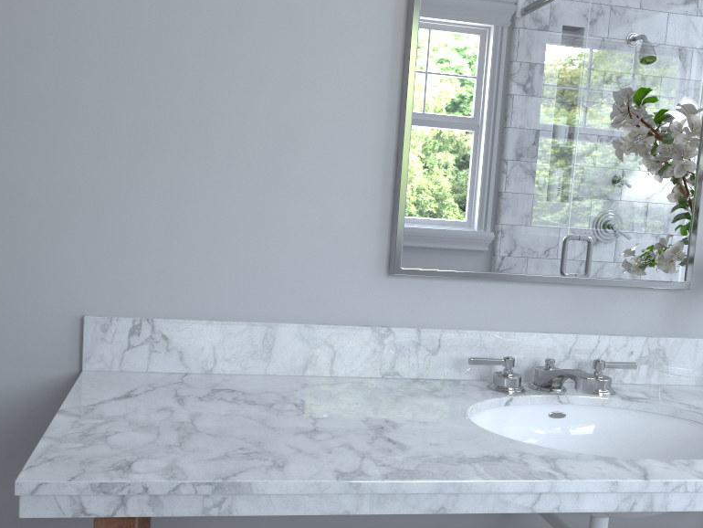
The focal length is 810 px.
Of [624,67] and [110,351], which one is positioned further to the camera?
[624,67]

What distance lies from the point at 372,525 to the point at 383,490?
0.73 meters

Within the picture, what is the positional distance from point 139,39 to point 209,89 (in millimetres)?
160

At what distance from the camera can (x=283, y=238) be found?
1669mm

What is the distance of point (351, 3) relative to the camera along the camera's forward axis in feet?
5.42

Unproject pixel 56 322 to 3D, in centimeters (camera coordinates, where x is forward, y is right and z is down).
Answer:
(160, -58, 11)

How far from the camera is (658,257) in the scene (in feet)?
5.93

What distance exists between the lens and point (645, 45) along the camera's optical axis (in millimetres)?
1753

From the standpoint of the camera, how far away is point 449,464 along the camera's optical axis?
3.84ft

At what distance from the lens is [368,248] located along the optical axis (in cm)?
171

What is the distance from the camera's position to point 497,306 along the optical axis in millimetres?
1772

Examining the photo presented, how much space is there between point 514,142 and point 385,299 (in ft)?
1.41

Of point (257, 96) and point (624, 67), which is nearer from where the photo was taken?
point (257, 96)

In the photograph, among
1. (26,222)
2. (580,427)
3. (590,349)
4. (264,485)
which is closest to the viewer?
(264,485)

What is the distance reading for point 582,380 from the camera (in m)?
1.55

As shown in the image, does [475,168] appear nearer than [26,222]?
No

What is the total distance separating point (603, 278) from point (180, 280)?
36.0 inches

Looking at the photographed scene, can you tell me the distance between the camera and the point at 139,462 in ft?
3.58

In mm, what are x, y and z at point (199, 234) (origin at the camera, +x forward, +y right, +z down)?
(1636, -307, -60)

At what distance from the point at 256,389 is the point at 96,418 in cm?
34

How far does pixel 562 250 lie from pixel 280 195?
62 cm

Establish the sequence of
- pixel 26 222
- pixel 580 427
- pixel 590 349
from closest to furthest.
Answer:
pixel 26 222
pixel 580 427
pixel 590 349

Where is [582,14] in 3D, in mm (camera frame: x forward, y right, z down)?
(1719, 485, -525)
